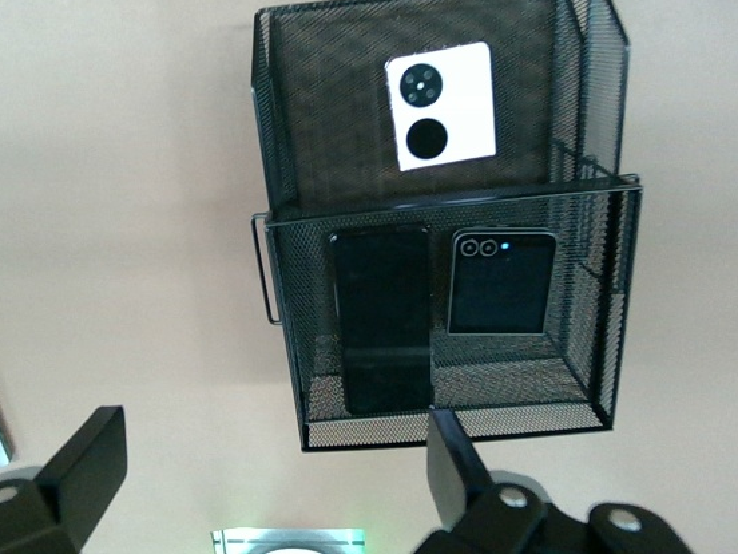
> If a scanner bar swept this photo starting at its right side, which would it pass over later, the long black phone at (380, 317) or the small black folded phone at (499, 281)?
The long black phone.
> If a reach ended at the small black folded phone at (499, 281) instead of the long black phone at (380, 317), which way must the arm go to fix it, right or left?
Left.
